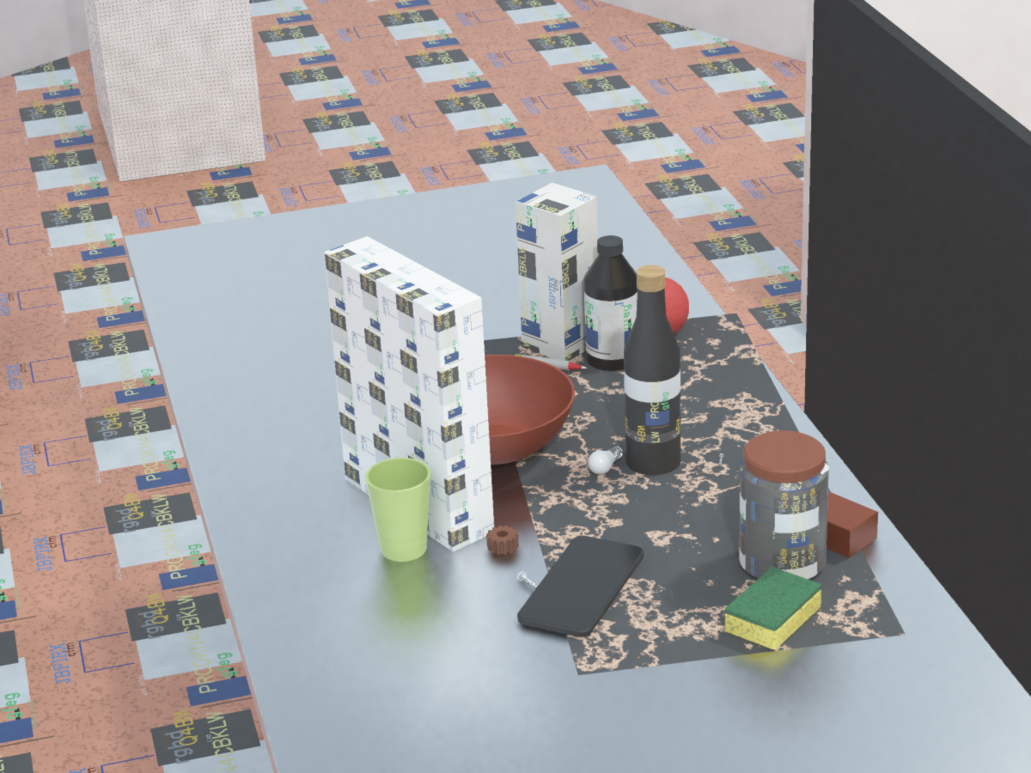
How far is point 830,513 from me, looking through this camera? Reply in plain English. The depth of point 830,513 is 2.28 m.
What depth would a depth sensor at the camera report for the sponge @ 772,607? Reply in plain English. Looking through the camera, the sponge @ 772,607 is about 2.15 m away.
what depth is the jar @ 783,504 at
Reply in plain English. In camera coordinates, the jar @ 783,504 has a depth of 2.18 m.
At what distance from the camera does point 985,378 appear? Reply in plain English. Looking through the camera, point 985,378 is about 2.79 m away.
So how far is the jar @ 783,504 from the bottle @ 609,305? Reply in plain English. The direct distance between the jar @ 783,504 and the bottle @ 609,305 works out to 0.49 m.
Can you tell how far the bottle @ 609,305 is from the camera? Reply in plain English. From where the picture was taken, the bottle @ 609,305 is about 2.59 m away.
